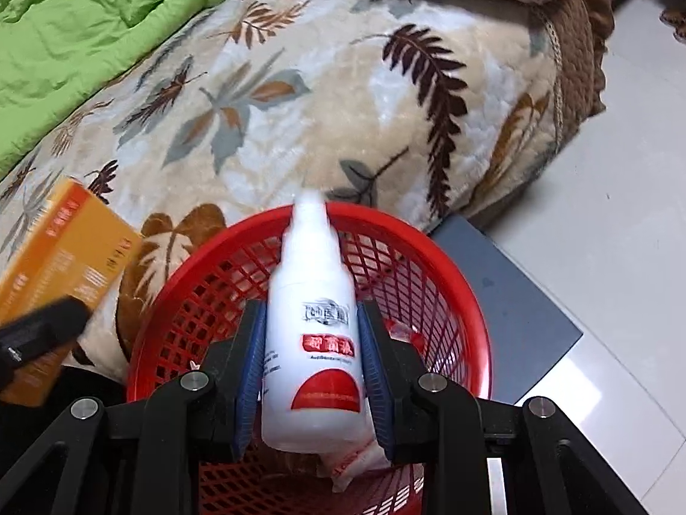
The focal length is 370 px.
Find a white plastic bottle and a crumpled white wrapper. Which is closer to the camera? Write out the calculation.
White plastic bottle: pixel (312, 329), depth ≈ 10.0 cm
Crumpled white wrapper: pixel (351, 462), depth ≈ 21.9 cm
Depths: 10.0 < 21.9
Closer: white plastic bottle
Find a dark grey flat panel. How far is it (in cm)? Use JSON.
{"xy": [508, 293], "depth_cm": 32.2}
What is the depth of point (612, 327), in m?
0.441
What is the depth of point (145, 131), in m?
0.408
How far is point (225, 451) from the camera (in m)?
0.065
